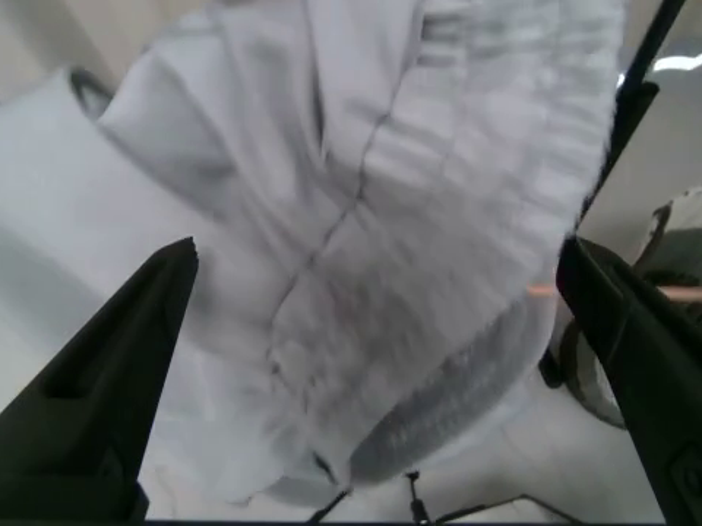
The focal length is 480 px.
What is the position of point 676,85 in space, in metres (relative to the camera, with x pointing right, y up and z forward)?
(1.096, 0.599, 1.607)

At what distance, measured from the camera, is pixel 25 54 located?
1029 millimetres

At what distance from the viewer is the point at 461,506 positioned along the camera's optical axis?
1.057 meters

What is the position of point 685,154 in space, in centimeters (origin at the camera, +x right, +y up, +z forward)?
(102.6, 33.5, 146.5)

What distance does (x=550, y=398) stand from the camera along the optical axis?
114.7 cm

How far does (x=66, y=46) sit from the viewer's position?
107.8 centimetres

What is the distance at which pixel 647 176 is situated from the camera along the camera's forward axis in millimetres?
1429

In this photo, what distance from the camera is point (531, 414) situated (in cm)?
113.1

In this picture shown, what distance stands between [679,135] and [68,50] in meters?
1.750

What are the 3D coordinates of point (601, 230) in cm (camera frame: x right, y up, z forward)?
(71.3, 9.4, 135.7)

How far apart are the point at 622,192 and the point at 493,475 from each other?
0.906 m

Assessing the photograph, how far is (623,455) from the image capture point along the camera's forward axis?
1.075 metres

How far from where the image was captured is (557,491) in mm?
1056

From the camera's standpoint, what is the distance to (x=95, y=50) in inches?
44.70
